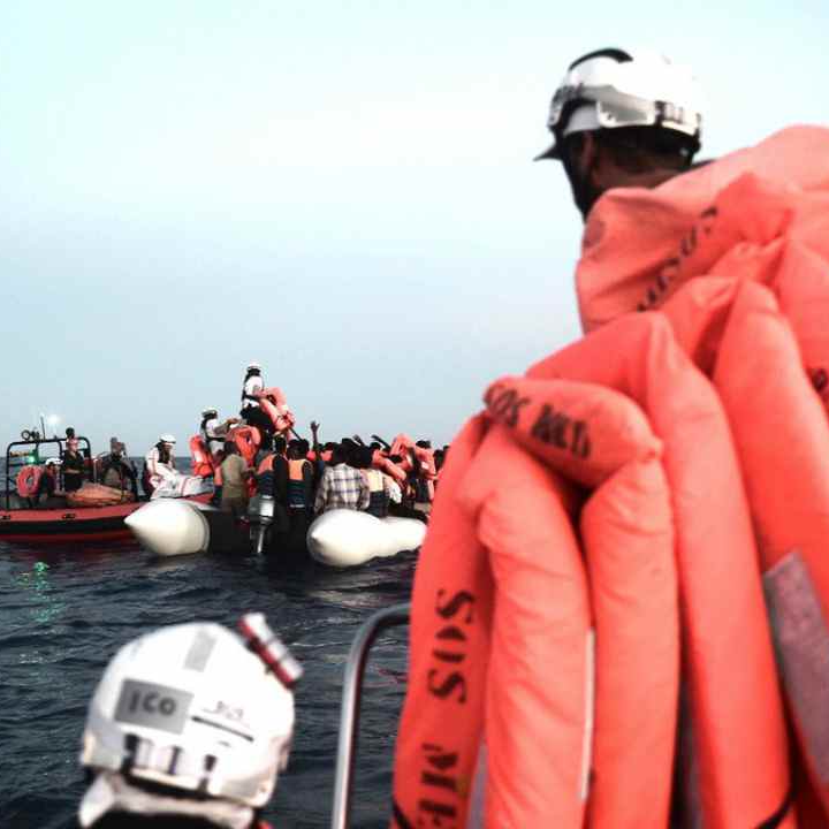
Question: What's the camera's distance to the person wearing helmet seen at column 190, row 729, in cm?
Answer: 114.4 cm

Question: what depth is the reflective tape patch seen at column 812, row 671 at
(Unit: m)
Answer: 0.977 m

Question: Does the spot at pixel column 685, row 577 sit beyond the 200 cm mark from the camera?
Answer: no

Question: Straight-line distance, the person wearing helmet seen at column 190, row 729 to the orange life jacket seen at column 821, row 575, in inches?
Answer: 26.9 in

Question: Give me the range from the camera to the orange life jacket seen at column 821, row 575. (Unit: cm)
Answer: 96.9 cm

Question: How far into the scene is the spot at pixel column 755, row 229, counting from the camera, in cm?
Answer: 105.5 cm

